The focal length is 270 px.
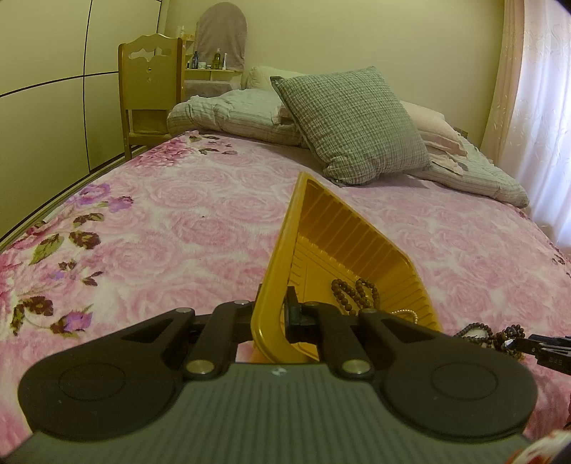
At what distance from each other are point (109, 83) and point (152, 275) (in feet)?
5.58

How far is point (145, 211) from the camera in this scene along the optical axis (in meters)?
0.42

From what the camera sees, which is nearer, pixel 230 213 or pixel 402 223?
pixel 230 213

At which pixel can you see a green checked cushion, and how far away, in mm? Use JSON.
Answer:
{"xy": [354, 120], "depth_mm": 676}

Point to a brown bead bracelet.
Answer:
(354,291)

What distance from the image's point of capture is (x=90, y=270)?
278mm

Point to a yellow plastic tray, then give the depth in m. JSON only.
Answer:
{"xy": [335, 250], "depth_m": 0.352}

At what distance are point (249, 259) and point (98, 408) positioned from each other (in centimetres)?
32.3

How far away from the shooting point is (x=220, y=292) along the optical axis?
0.981 ft

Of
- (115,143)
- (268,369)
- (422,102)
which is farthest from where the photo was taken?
(422,102)

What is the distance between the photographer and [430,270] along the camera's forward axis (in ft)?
1.35

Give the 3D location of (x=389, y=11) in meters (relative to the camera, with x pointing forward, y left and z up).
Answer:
(1.414, -0.855, 1.650)

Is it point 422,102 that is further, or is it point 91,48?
point 422,102

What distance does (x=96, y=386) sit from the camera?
44 millimetres

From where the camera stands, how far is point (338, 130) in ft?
2.21

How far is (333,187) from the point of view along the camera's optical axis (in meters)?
0.65

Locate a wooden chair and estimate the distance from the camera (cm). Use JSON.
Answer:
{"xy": [148, 93], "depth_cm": 109.8}

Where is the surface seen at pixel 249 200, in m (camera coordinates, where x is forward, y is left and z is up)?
(0.514, 0.056, 0.049)

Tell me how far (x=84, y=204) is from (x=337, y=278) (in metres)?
0.46

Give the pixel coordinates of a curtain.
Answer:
(542,107)

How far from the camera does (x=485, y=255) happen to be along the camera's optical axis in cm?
49.2

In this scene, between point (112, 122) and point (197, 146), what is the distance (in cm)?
121.3
